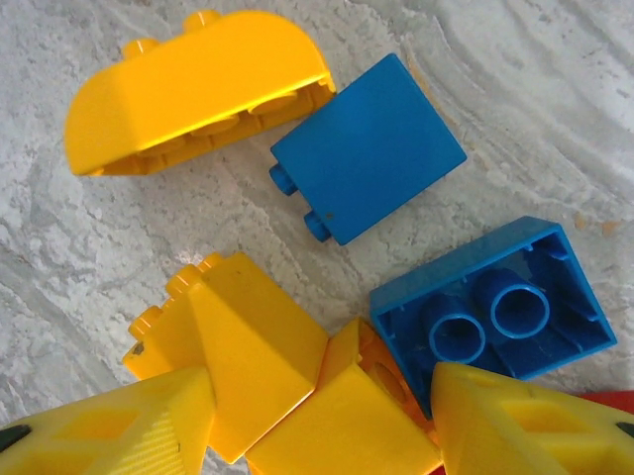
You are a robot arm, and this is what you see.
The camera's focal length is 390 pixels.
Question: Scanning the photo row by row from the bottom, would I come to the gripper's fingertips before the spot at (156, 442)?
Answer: no

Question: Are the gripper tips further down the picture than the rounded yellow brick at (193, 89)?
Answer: yes

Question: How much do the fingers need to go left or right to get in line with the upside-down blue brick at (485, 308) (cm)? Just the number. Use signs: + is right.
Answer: 4

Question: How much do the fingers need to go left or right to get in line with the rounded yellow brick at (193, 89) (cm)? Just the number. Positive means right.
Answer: -3

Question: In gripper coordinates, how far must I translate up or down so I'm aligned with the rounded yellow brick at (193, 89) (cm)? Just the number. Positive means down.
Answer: -7

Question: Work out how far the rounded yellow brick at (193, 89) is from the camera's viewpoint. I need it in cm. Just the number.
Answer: 8

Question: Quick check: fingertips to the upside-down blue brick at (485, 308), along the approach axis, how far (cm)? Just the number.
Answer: 1

